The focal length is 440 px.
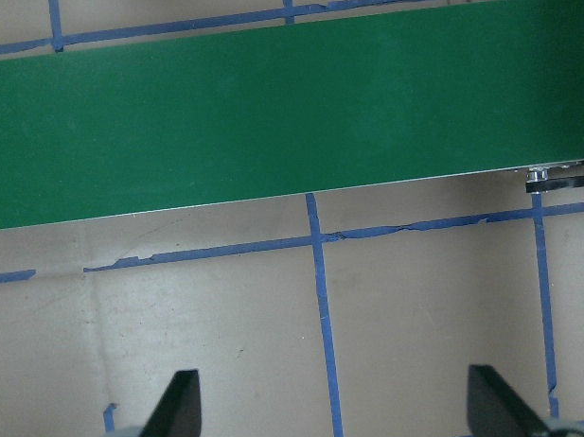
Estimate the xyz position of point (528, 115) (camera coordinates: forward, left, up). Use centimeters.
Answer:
(39.4, -21.5, 9.4)

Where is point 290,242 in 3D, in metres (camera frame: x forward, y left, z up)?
(0.473, 0.002, -0.026)

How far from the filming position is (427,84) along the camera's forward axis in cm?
39.4

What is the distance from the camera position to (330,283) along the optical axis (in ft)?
1.559

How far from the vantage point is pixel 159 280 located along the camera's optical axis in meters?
0.477

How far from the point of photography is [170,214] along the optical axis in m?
0.473

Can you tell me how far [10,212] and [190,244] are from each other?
0.549ft

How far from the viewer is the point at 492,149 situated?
0.395 meters

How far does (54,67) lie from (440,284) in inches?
17.24

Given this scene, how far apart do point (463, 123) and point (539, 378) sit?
0.301 meters

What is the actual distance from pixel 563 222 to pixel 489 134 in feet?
0.520

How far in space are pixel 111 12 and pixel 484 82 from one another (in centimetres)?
38.3

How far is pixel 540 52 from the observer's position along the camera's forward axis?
391 millimetres

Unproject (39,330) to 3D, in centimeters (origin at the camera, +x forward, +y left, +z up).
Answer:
(48.2, 27.6, -12.3)

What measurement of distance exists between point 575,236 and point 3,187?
0.579 m

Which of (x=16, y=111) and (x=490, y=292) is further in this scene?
(x=490, y=292)

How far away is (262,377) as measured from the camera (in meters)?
0.482

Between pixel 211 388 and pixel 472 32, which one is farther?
pixel 211 388

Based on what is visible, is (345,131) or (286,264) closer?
(345,131)

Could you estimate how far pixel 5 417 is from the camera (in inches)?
19.25

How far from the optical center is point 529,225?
1.539 ft
